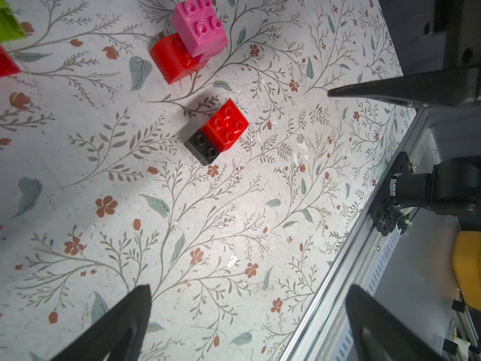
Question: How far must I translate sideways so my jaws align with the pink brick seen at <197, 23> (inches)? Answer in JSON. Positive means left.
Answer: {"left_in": 1.5}

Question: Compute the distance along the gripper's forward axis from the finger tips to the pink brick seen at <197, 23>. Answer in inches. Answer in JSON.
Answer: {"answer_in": 5.5}

